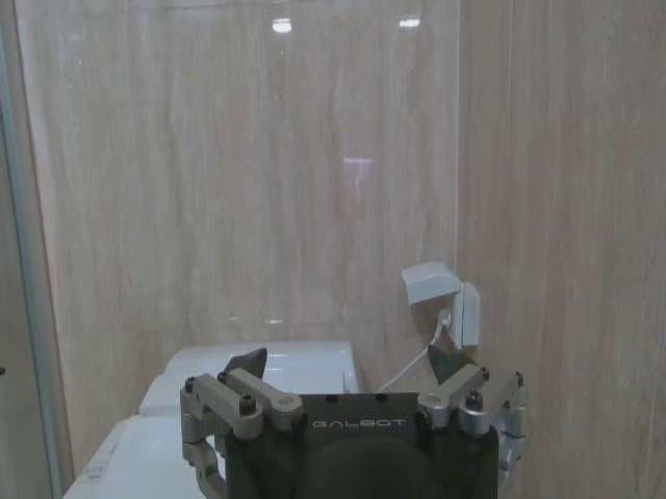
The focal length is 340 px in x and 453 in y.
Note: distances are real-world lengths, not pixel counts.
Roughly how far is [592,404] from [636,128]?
0.23 metres

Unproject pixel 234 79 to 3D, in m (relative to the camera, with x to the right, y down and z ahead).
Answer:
(-0.242, -0.315, 0.809)

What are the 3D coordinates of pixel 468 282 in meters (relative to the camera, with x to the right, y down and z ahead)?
(0.305, 0.049, 0.761)

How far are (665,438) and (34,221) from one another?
47.16 inches

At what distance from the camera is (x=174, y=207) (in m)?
0.84

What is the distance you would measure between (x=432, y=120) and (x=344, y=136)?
8.38 inches

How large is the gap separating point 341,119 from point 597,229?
0.56m

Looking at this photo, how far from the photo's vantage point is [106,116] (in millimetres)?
833

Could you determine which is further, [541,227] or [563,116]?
[541,227]

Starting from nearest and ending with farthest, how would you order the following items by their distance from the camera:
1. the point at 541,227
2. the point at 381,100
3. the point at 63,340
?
the point at 541,227, the point at 381,100, the point at 63,340

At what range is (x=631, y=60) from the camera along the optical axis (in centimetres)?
33.2

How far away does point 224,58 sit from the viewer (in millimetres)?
807

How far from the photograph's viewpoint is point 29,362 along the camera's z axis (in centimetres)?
85.3

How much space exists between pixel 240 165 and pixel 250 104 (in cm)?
11.3

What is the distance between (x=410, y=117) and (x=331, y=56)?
8.61 inches

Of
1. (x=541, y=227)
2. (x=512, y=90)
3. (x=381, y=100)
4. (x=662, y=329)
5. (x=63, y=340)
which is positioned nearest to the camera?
(x=662, y=329)

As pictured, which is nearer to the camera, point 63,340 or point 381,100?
point 381,100

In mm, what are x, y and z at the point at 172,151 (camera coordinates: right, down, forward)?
(-403, -190, 830)

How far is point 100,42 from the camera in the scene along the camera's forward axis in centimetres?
83.3

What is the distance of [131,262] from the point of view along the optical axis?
0.86m

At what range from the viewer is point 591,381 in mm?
386

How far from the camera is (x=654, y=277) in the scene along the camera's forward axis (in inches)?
12.14

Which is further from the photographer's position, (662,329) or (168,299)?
(168,299)
